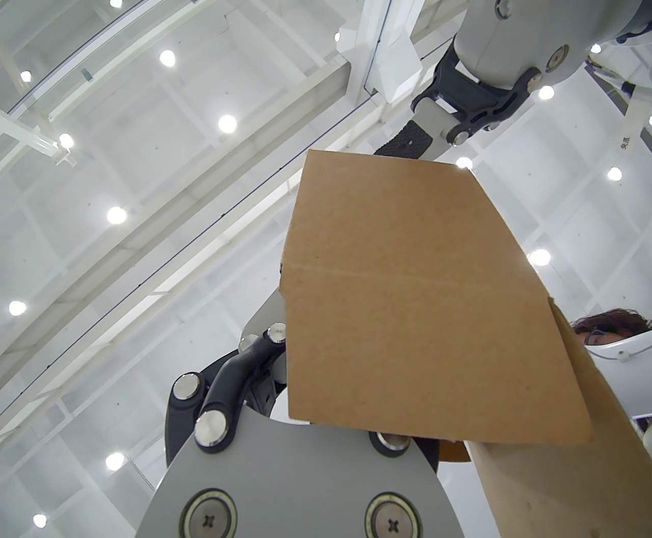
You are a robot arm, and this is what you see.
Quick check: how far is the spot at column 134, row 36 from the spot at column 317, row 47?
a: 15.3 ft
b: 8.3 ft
b
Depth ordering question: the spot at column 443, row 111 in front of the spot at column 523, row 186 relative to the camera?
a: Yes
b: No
a
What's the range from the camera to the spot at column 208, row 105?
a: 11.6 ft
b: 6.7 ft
a
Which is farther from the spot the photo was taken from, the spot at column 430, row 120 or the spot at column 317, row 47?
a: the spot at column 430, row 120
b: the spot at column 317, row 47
b
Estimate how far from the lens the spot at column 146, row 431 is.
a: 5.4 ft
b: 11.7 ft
b
